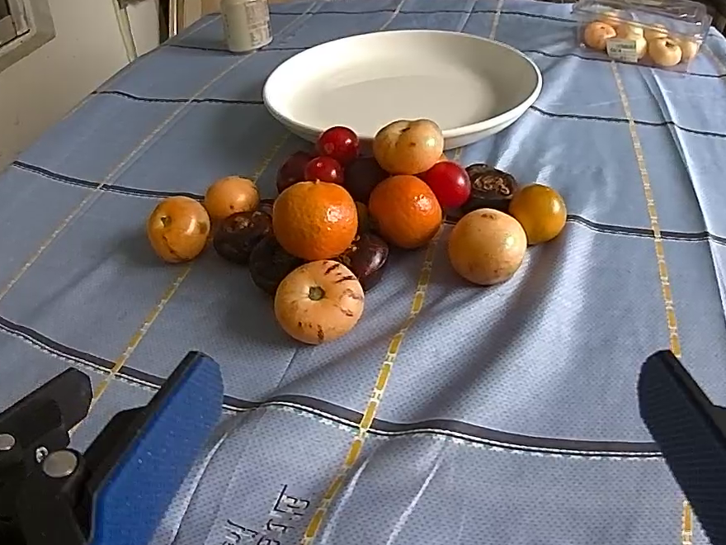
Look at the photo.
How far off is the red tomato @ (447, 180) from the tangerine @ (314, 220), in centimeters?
9.4
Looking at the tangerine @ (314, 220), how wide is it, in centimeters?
4.7
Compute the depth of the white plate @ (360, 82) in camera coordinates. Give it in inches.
20.1
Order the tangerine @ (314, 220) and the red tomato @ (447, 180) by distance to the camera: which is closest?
tangerine
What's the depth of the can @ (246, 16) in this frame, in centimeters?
60.4
